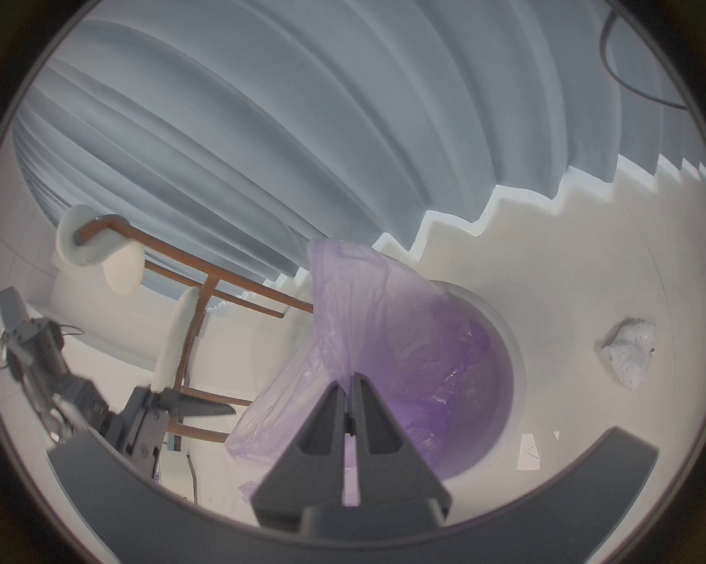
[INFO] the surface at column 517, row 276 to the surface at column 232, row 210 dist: 79.2 centimeters
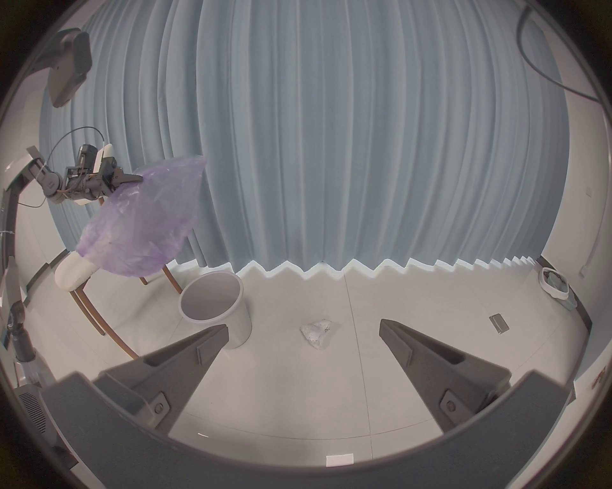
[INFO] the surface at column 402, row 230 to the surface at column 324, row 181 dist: 47.8 centimeters
